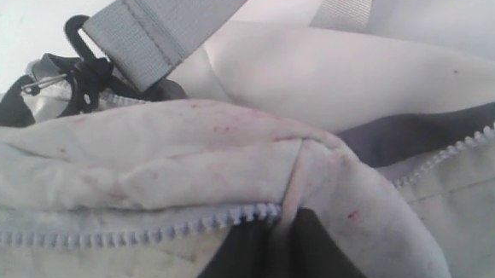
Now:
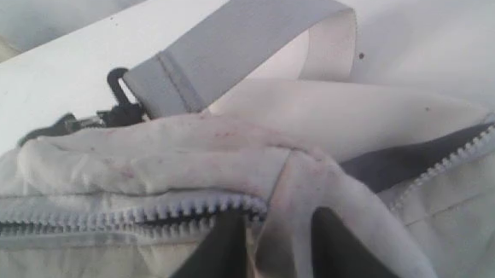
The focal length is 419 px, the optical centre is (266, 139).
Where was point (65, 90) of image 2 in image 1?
[59, 12]
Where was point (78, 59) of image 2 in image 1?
out of view
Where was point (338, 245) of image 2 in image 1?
on the gripper
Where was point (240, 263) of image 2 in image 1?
on the gripper
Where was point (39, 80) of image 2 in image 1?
[33, 1]
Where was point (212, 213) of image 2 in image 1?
moved
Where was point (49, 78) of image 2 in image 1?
out of view
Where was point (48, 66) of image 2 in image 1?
out of view
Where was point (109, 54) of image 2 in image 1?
out of view
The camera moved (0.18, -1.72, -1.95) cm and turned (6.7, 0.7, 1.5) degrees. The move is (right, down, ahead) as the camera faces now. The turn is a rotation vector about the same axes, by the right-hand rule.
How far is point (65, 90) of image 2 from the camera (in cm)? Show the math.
Same point in image 1: (59, 12)
Lens distortion: small
Corrected for the turn = (59, 12) rotated by (-6.7, -0.7, -1.5) degrees = (56, 69)
Shift in y = 69 - 90 = -21 px
Pixels from centre = 69 - 139 = -70 px
Depth = (focal length * move down - pixels from centre * move ahead) / shift = (419 * (-1.72) - (-70) * (-1.95)) / (-21) = (-720.68 - 136.5) / (-21) = -857.18 / (-21) = 40.8 cm
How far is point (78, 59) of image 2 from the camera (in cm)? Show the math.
Same point in image 1: out of view, so can't triangulate
Estimated depth ≈ 40.8 cm
